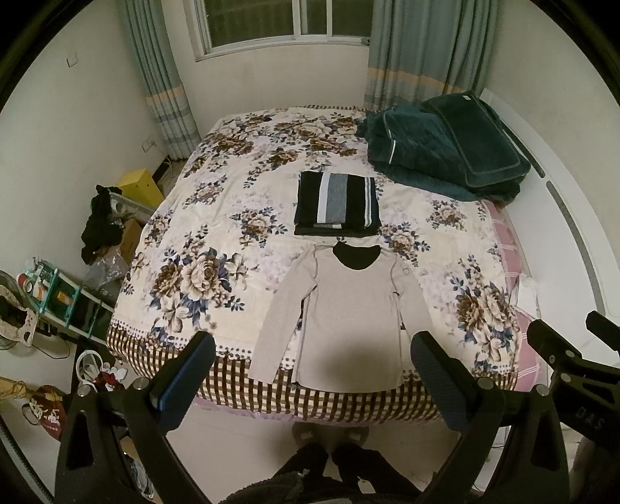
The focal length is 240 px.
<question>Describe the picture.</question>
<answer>A light long-sleeved top lies on a flower-patterned bed beside a folded striped cloth and a dark teal blanket, with black gripper arms in the foreground.</answer>
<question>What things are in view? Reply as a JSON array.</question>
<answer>["bed", "floral bedspread", "long-sleeved top", "folded striped cloth", "dark teal blanket", "curtains", "window", "headboard", "yellow box", "gripper arms"]</answer>
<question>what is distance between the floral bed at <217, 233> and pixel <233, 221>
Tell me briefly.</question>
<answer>Straight-line distance, the floral bed at <217, 233> to pixel <233, 221>: 8.2 centimetres.</answer>
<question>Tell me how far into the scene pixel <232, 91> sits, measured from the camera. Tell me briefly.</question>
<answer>Pixel <232, 91> has a depth from the camera of 146.5 centimetres.</answer>
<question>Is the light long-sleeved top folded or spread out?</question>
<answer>It is spread out flat.</answer>
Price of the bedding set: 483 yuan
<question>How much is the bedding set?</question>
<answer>483 yuan</answer>
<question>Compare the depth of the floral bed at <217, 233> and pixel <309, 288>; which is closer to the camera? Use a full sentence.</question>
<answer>In this photo, of the floral bed at <217, 233> and pixel <309, 288>, the one closer to the camera is pixel <309, 288>.</answer>
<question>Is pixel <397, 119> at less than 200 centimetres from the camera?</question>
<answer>Yes.</answer>
